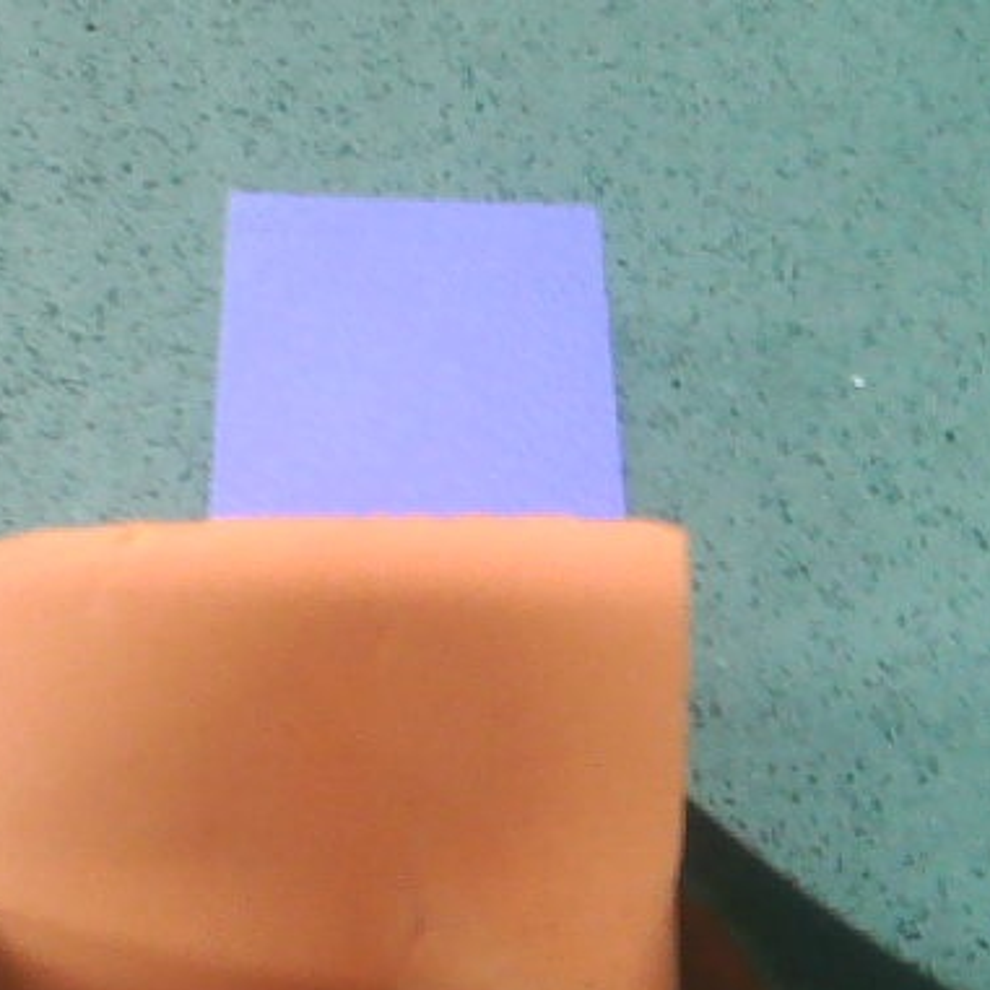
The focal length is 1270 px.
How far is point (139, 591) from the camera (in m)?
0.09
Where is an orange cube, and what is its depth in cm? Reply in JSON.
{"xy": [315, 858], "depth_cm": 9.1}
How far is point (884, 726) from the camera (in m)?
0.23
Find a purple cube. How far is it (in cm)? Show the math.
Position in the image: (419, 357)
Opposite edges: (220, 354), (612, 357)
Apparent size = sqrt((612 - 220)^2 + (357 - 354)^2) = 392 px
Actual size ≈ 6.0 cm
Depth = focal length * actual size / apparent size = 1270 * 6.0 / 392 = 19.4 cm
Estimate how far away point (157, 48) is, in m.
0.30
